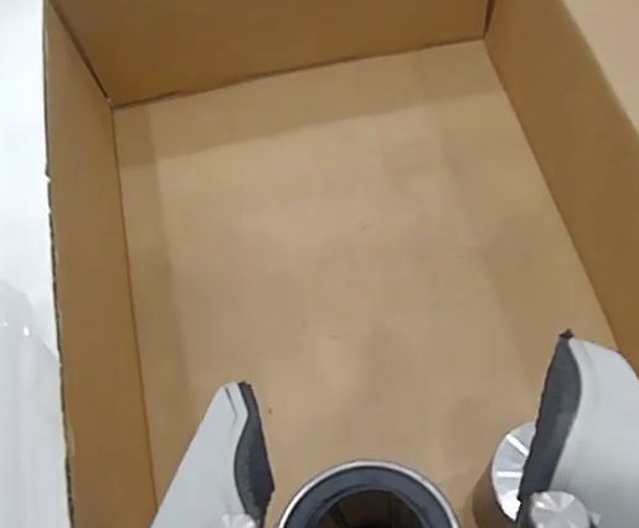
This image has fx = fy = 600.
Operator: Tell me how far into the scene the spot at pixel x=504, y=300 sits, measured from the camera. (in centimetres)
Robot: 25.6 cm
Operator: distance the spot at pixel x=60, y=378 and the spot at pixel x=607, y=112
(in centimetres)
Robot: 21.7 cm
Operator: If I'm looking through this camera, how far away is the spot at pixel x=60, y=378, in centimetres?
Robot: 18.9 cm
